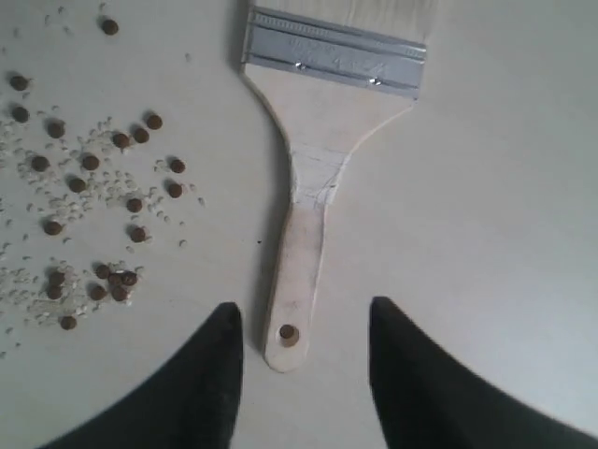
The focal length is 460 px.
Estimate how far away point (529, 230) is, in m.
0.276
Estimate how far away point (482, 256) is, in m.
0.276
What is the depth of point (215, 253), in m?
0.260
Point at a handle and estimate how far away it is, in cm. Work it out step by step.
Pixel: (300, 257)
Edge pixels: (281, 372), (307, 206)
Size in the image = √((307 − 281)² + (372 − 206)²) = 168 px
Actual size ≈ 9.9 cm
Distance from the camera = focal length × actual size ÷ size in the image = 460 × 9.9 ÷ 168 = 27.1 cm
